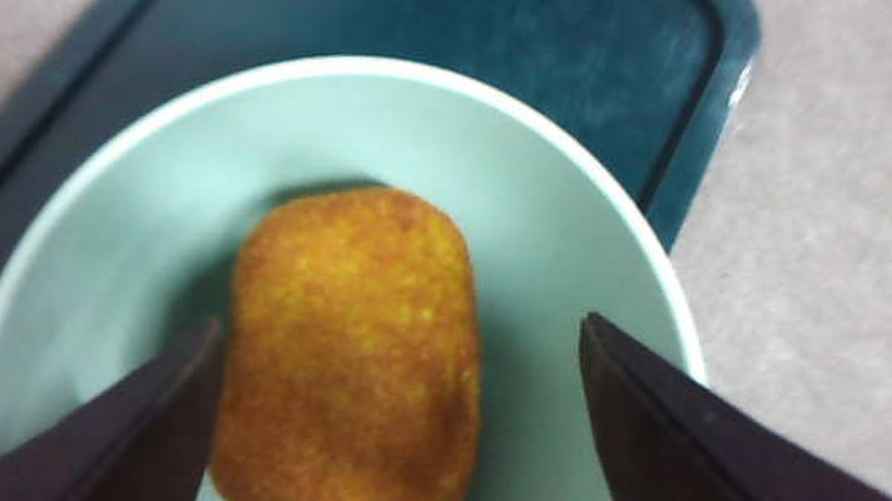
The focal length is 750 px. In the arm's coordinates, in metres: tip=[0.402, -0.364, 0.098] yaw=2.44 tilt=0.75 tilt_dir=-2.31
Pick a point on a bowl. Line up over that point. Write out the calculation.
Bowl: pixel (123, 257)
Where the gripper would land: (407, 352)
Offset right in the image ≈ -0.056 m
Offset up in the image ≈ 0.020 m
Image right, in the arm's axes = (cos(yaw), sin(yaw)) = (cos(2.44), sin(2.44)) = (-0.764, 0.645)
Image up, in the arm's axes = (-sin(yaw), cos(yaw)) = (-0.645, -0.764)
Move = offset right × image right + offset up × image up = -0.056 × (-0.764, 0.645) + 0.020 × (-0.645, -0.764) = (0.030, -0.051) m
Target = tip + move = (0.402, -0.364) + (0.030, -0.051) = (0.432, -0.415) m
Length of the move = √(0.030² + (-0.051)²) = 0.059 m
Lined up to begin with (within 0.02 m)? 0.059 ≥ 0.02, so no
